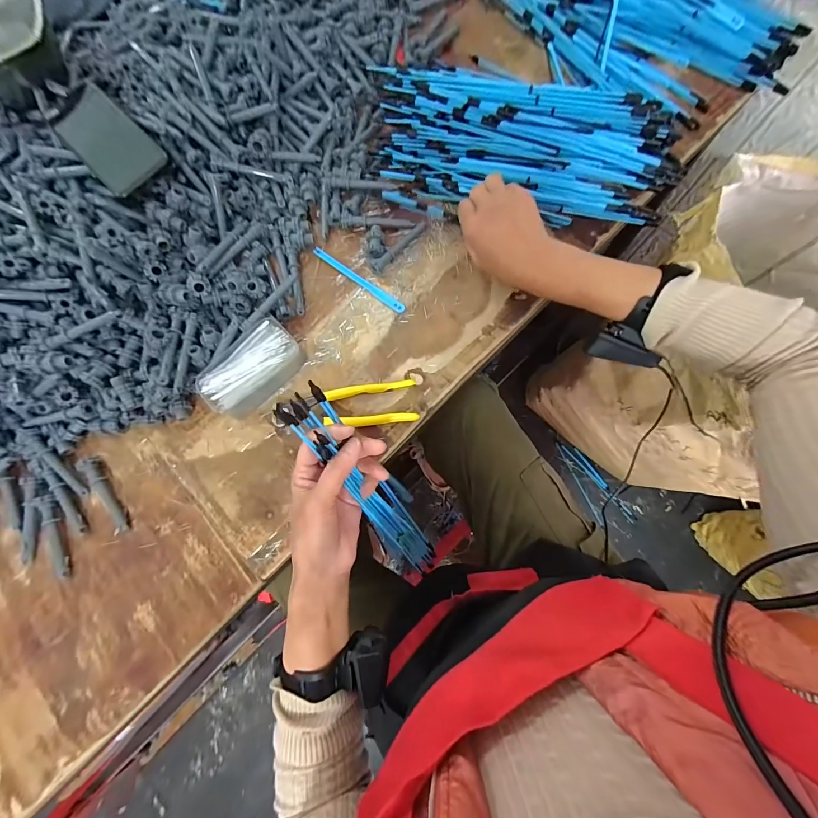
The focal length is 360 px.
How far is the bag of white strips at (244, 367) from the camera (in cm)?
41.6
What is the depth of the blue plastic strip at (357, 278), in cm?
44.9
